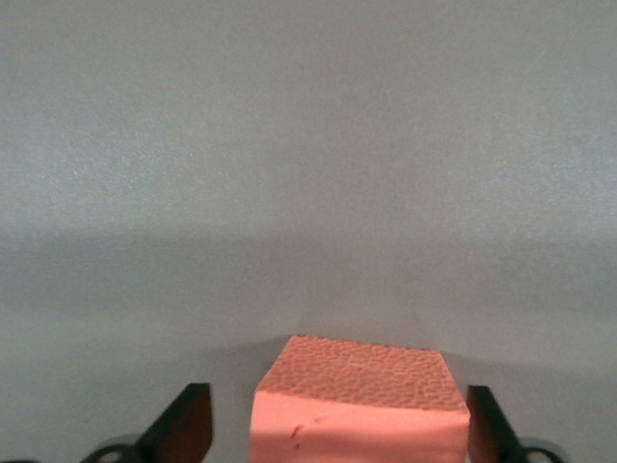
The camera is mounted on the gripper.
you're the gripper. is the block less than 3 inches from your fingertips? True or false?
True.
